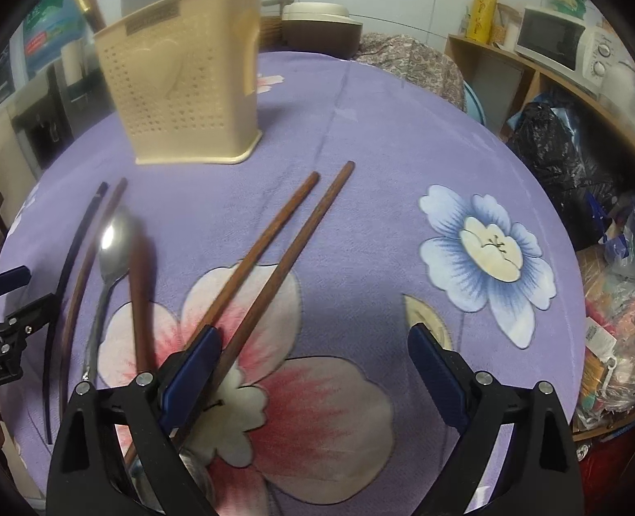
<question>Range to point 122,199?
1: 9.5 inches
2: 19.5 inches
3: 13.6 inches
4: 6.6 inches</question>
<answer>4</answer>
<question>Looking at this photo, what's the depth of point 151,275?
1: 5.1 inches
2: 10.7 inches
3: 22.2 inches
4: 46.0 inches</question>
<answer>1</answer>
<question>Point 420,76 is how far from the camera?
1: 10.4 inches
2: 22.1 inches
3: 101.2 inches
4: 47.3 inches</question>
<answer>2</answer>
